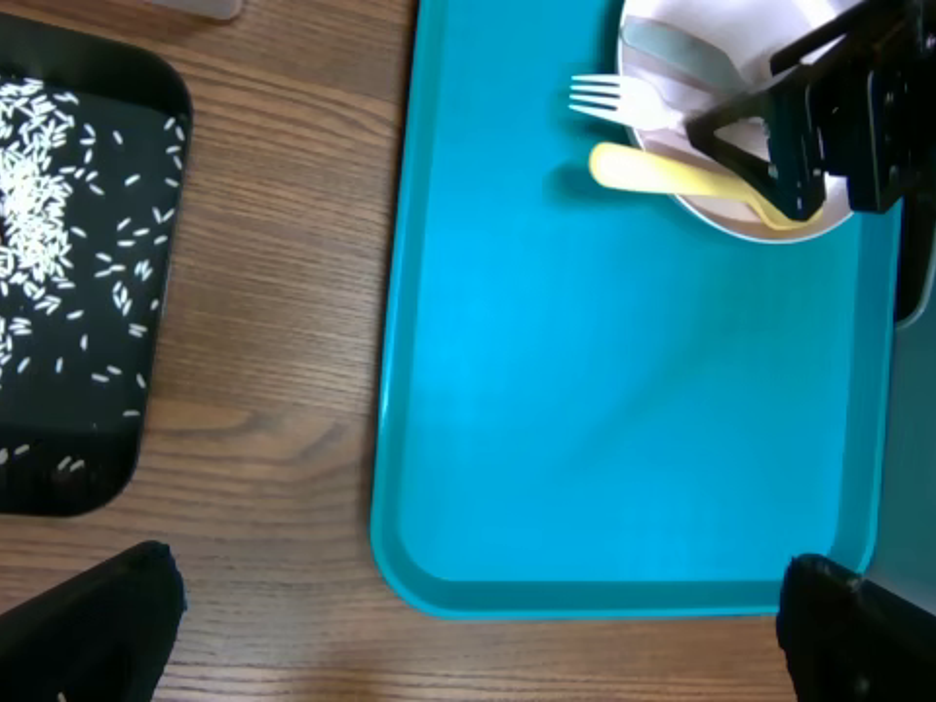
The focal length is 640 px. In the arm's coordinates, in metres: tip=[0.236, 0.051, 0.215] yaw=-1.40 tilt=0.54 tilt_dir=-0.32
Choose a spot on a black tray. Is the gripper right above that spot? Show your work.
Black tray: pixel (57, 412)
Going straight down, the gripper lands at: (356, 425)
Offset right in the image ≈ -0.130 m
Offset up in the image ≈ 0.008 m
Image right, in the arm's axes = (cos(yaw), sin(yaw)) = (cos(-1.40), sin(-1.40)) = (0.170, -0.985)
Image up, in the arm's axes = (-sin(yaw), cos(yaw)) = (0.985, 0.170)
Move = offset right × image right + offset up × image up = -0.130 × (0.170, -0.985) + 0.008 × (0.985, 0.170) = (-0.014, 0.129) m
New position = tip + move = (0.236, 0.051) + (-0.014, 0.129) = (0.222, 0.180) m
Distance to move = √((-0.014)² + 0.129²) = 0.130 m
Lined up (within 0.02 m)? 0.130 ≥ 0.02, so no
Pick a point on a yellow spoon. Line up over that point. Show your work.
Yellow spoon: pixel (628, 168)
Going straight down, the gripper lands at: (356, 425)
Offset right in the image ≈ 0.130 m
Offset up in the image ≈ 0.128 m
Image right, in the arm's axes = (cos(yaw), sin(yaw)) = (cos(-1.40), sin(-1.40)) = (0.170, -0.985)
Image up, in the arm's axes = (-sin(yaw), cos(yaw)) = (0.985, 0.170)
Move = offset right × image right + offset up × image up = 0.130 × (0.170, -0.985) + 0.128 × (0.985, 0.170) = (0.148, -0.106) m
New position = tip + move = (0.236, 0.051) + (0.148, -0.106) = (0.384, -0.055) m
Distance to move = √(0.148² + (-0.106)²) = 0.182 m
Lined up before the move (within 0.02 m)? 0.182 ≥ 0.02, so no
